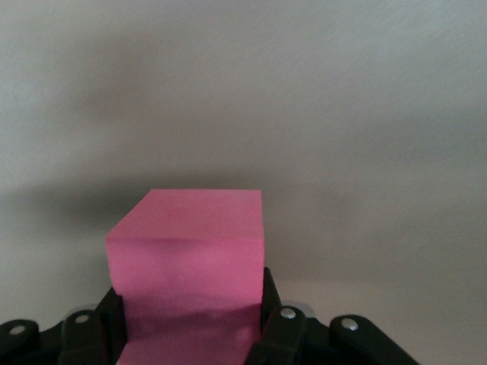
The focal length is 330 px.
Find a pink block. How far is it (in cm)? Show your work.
Position in the image: (184, 252)
Opposite edges: (110, 277), (262, 277)
Size in the image = 262 − 110 = 152 px
Real size ≈ 5.6 cm
Distance = focal length × real size ÷ size in the image = 330 × 5.6 ÷ 152 = 12.2 cm
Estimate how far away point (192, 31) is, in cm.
21.5
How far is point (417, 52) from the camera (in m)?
0.19
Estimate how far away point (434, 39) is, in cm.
19.0
